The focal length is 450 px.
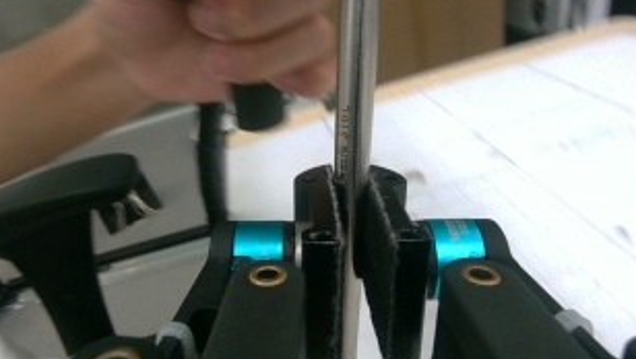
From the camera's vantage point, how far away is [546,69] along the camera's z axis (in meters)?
0.53

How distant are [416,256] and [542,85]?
0.49 meters

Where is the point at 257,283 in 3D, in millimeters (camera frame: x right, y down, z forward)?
(-9, 16, 68)

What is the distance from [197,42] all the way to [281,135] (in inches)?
13.91

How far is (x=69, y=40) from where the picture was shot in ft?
0.76

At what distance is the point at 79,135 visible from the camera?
0.27m

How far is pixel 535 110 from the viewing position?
45.3 centimetres

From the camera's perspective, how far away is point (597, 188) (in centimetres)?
33.3

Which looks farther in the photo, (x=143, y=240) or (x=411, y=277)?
(x=143, y=240)

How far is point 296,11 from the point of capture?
0.501ft

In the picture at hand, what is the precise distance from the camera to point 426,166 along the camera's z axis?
0.41 m

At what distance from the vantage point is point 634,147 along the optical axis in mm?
366

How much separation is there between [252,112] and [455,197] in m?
0.23

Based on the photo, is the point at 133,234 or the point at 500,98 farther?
the point at 133,234

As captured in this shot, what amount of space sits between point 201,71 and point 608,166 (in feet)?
1.05

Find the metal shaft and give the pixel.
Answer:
(354, 95)

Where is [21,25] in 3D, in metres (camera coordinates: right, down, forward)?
(-1.558, -0.809, 2.287)

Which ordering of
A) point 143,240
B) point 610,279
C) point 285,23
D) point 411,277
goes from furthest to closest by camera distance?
point 143,240 > point 610,279 > point 285,23 > point 411,277
